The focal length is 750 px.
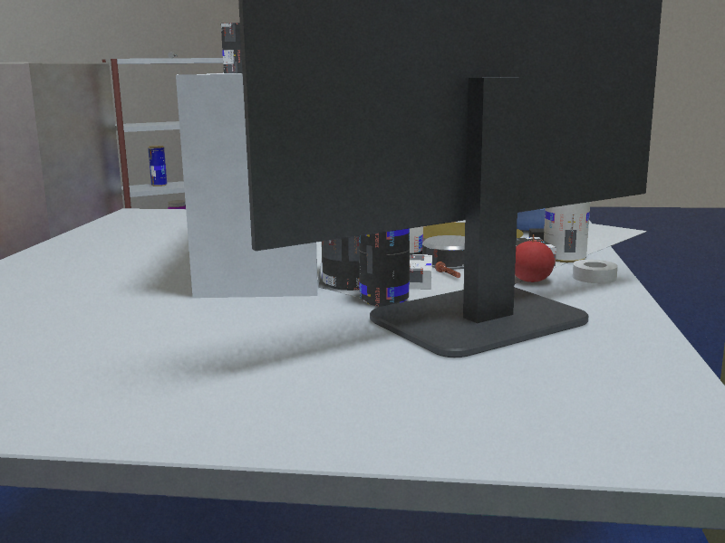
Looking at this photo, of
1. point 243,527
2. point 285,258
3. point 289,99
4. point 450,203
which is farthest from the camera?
point 243,527

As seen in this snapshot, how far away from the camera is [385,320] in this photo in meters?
0.868

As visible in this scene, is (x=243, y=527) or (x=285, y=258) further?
(x=243, y=527)

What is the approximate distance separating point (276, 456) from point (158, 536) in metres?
1.267

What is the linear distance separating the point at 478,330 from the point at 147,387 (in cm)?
35.5

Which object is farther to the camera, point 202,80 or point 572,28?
point 202,80

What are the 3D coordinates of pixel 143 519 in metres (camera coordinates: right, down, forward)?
(-0.513, 0.583, 1.767)

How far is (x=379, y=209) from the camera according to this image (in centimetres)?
78.3

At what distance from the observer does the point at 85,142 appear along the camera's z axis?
2.226 m

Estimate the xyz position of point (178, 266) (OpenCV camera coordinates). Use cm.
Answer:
(-28.3, -0.8, 116.4)

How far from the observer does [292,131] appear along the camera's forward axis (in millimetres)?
711

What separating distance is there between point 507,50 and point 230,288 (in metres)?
0.460

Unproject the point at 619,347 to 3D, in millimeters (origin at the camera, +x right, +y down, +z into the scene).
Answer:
(274, 82, 805)

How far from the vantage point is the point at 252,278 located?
99.6 cm

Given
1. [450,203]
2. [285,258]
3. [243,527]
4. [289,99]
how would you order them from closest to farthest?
[289,99] < [450,203] < [285,258] < [243,527]

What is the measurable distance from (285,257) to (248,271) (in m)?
0.053

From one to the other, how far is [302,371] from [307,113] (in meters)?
0.253

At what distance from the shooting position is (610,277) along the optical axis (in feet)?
3.421

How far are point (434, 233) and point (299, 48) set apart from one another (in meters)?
0.656

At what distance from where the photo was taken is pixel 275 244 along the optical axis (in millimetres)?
727

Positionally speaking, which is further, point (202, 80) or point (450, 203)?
point (202, 80)

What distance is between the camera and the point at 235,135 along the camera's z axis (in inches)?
37.27

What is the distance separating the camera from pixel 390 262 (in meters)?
0.933
